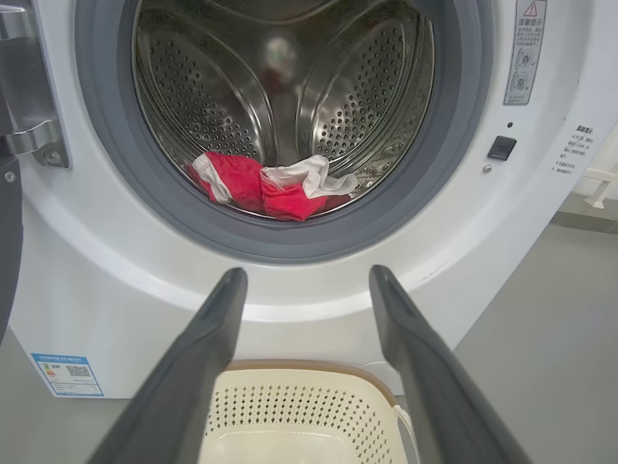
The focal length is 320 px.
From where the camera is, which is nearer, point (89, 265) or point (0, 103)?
point (0, 103)

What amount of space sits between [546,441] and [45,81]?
909 millimetres

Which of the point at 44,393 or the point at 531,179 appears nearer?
the point at 531,179

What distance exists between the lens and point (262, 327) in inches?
16.51

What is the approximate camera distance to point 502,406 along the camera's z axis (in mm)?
611

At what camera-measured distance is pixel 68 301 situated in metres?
0.320

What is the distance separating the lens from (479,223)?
1.136 feet

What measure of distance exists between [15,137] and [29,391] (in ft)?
1.364

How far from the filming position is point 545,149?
0.291 m

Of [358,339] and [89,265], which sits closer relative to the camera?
[89,265]

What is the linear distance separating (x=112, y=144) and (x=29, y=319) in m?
0.233

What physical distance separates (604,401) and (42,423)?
3.659 feet

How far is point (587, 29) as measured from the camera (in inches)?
9.23

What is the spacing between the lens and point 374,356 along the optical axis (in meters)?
0.453

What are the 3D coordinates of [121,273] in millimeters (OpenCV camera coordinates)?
(-189, 42, 314)

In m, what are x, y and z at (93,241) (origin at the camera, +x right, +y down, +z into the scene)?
(-0.207, 0.009, 0.297)

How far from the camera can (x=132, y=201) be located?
0.937 feet
